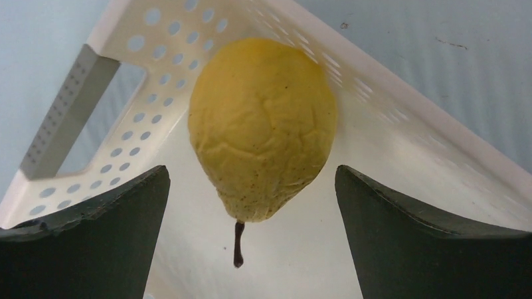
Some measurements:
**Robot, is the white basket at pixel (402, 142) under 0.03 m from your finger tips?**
no

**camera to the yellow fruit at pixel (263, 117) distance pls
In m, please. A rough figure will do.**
approx. 0.12 m

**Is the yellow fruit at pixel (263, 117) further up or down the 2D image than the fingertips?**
up

